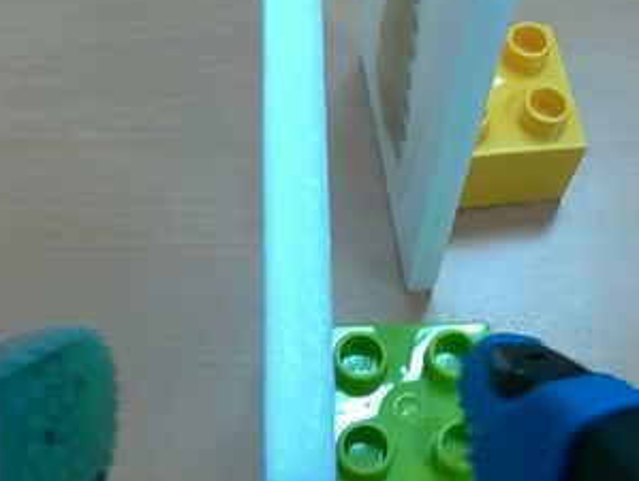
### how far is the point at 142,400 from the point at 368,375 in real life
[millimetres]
50 millimetres

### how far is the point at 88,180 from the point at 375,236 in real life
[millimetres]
67 millimetres

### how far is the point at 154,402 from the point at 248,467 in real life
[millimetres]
24 millimetres

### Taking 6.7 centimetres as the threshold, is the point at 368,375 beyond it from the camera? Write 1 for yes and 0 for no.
1

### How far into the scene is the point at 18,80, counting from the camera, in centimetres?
21.1 centimetres

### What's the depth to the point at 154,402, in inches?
6.7 inches

